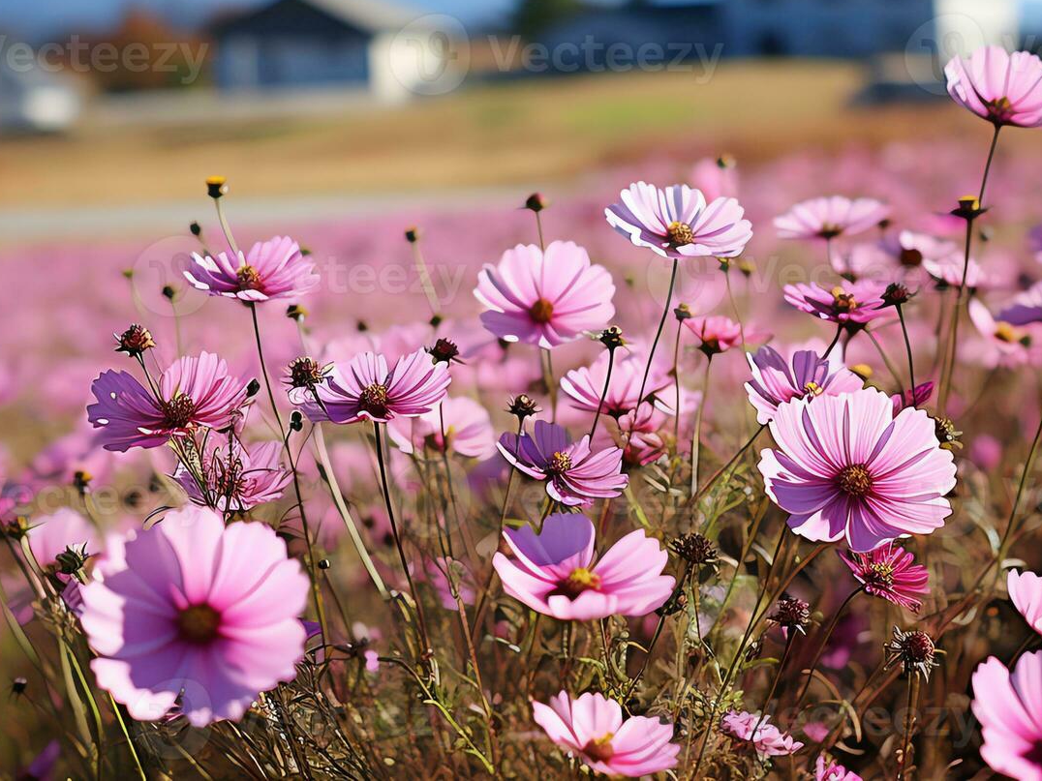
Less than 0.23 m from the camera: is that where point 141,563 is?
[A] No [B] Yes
A
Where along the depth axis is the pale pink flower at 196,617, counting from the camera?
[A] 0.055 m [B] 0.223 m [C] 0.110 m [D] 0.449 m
D
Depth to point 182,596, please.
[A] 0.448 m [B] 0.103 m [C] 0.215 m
A
